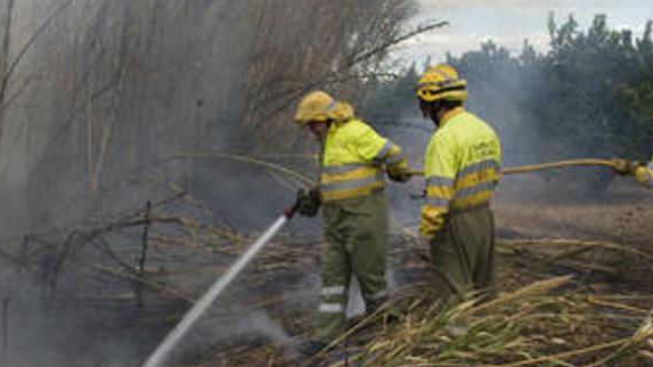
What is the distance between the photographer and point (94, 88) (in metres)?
5.32

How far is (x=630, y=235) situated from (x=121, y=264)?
7.02 meters

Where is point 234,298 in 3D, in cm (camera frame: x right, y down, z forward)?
(-65, 81, 595)

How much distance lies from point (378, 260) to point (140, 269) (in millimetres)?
1477

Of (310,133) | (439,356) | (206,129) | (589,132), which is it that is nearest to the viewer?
(439,356)

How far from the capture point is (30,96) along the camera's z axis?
4.90m

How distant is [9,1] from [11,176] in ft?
3.46

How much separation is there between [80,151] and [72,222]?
47 cm

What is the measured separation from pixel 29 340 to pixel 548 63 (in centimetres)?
1167

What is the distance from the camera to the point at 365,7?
7750 mm

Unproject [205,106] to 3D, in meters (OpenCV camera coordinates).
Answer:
(-0.94, -0.60, 6.51)

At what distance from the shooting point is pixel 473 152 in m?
4.73

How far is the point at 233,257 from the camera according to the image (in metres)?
5.86

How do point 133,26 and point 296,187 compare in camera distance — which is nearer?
point 133,26

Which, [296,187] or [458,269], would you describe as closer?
[458,269]

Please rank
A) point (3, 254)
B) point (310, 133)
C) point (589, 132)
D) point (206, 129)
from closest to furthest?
point (3, 254)
point (206, 129)
point (310, 133)
point (589, 132)

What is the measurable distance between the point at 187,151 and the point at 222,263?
3.34 feet

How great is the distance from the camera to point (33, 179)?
5.02 m

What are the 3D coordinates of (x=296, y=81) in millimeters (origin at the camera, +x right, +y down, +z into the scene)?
(-252, -866, 7144)

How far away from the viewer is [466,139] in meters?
4.72

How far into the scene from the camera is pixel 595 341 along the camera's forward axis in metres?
4.48

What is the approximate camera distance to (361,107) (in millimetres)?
8959

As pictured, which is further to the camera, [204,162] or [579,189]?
[579,189]
